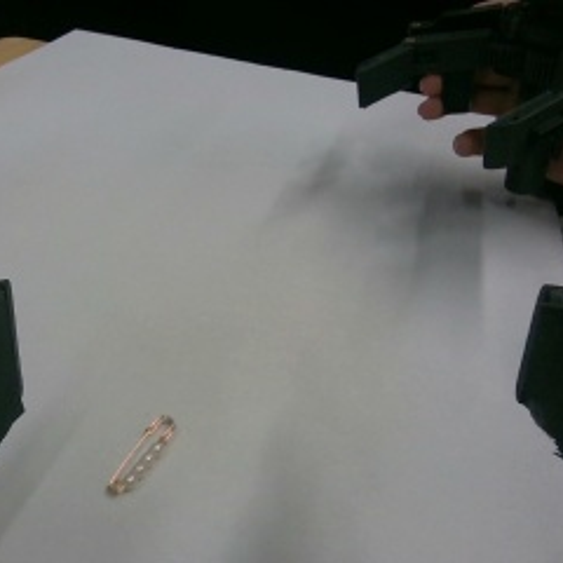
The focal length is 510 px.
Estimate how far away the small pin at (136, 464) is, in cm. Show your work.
Physical span ≈ 3.8 cm
Opposite edges: (115, 495), (169, 419)
Span in the image = sqrt((169 - 115)^2 + (495 - 419)^2) = 93 px
Distance = focal length * physical span / span in the image = 510 * 3.8 / 93 = 20.8 cm
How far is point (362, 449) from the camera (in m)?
0.214
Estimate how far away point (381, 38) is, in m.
0.712
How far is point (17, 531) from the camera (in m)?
0.181
